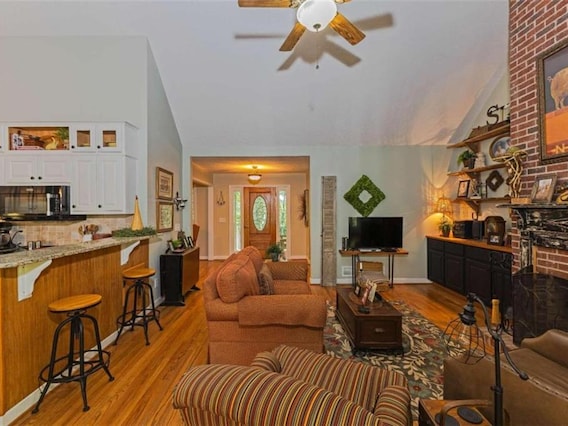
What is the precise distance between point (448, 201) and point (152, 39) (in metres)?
5.50

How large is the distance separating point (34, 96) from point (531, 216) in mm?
6167

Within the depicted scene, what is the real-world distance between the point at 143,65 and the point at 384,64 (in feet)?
11.2

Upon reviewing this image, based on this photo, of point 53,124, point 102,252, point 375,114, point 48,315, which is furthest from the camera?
point 375,114

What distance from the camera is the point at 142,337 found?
10.8ft

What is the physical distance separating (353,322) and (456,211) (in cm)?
382

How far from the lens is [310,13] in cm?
200

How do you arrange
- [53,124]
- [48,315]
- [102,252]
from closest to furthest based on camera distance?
1. [48,315]
2. [102,252]
3. [53,124]

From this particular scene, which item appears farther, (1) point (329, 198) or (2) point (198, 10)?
(1) point (329, 198)

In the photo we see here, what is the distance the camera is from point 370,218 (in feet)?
17.8

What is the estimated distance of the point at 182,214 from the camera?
217 inches

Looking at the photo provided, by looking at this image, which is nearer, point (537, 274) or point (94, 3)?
point (537, 274)

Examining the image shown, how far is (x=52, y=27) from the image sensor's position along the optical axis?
384 centimetres

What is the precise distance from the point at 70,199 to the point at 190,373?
3.78 metres

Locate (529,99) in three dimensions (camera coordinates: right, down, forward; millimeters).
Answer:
(2334, -1079, 2820)

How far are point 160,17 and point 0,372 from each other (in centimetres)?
395

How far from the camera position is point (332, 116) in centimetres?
502

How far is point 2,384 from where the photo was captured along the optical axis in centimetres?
196

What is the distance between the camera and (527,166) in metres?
2.87

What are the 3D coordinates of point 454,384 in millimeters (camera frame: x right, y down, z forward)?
(964, 971, 1672)

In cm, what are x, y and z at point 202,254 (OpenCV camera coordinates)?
(-234, 119, 836)

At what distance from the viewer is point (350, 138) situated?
215 inches

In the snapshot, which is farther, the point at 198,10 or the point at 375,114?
the point at 375,114
